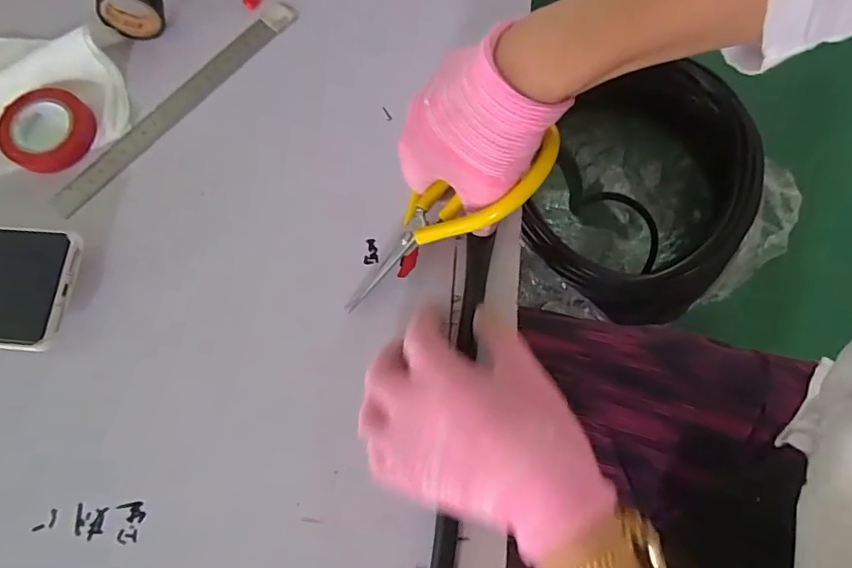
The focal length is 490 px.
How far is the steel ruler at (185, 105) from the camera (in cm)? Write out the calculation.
Edges: (57, 209), (288, 6)
Physical size ≈ 22.7 cm
Apparent size = √((288 - 57)² + (209 - 6)²) = 308 px
Distance from the camera = focal length × physical size / apparent size = 490 × 22.7 / 308 = 36.1 cm
